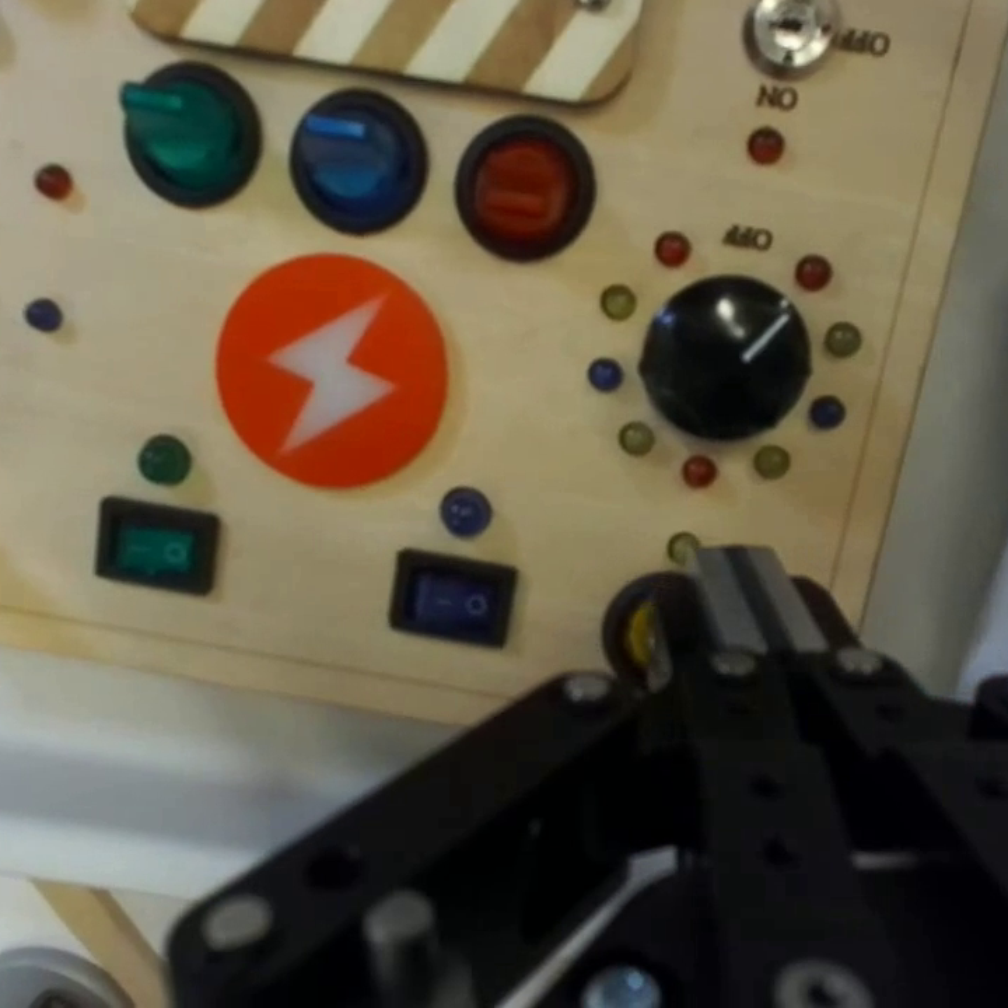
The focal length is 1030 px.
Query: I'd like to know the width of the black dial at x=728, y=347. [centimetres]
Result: About 2.6 cm across.
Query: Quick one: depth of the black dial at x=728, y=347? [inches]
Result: Roughly 6.3 in from the viewpoint.
